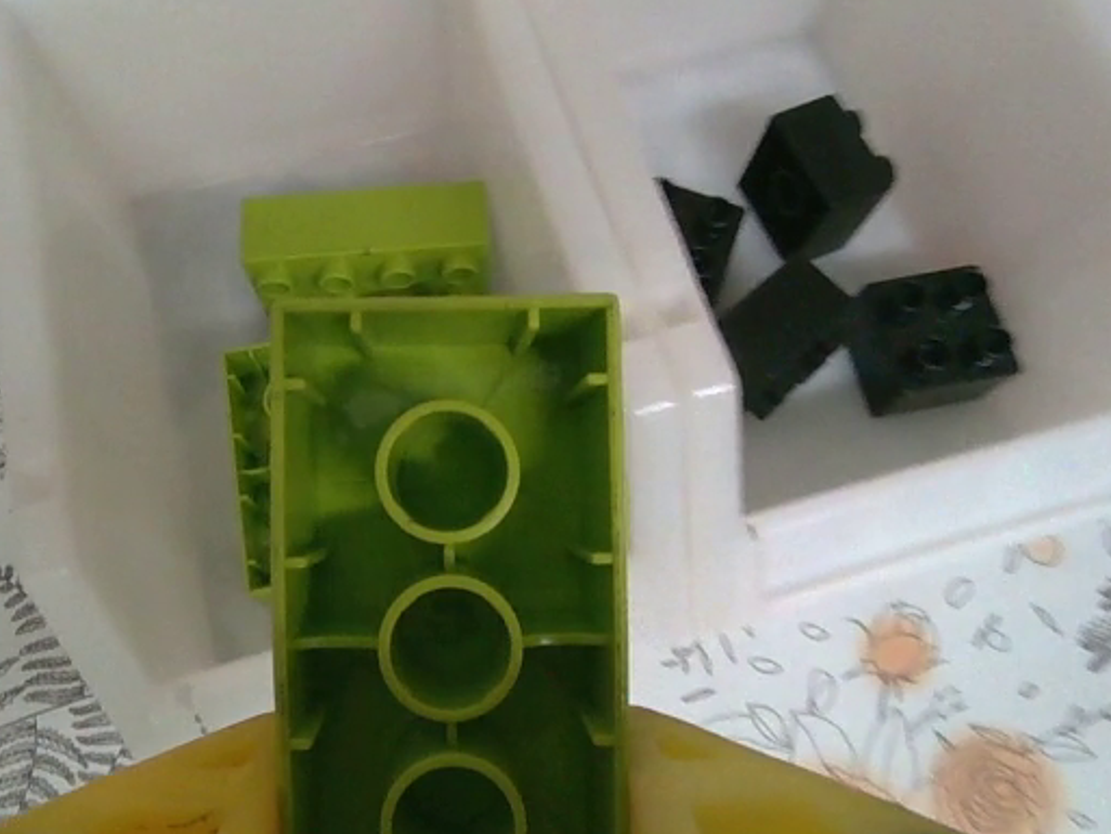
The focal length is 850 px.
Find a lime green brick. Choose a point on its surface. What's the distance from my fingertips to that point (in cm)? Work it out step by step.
Where the fingertips would meet: at (458, 756), depth ~ 9.4 cm
Lime green brick: at (395, 239), depth ~ 21.4 cm
Ahead = object depth - fingertip depth = 21.4 - 9.4 = 12.0 cm
Right of the fingertips ~ -1.4 cm
Down from the fingertips ~ -8.7 cm
Distance = sqrt(ahead**2 + right**2 + down**2) = sqrt(12.0**2 + (-1.4)**2 + (-8.7)**2) = 14.9 cm
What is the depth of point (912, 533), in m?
0.183
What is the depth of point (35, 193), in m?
0.174
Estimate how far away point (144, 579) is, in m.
0.177
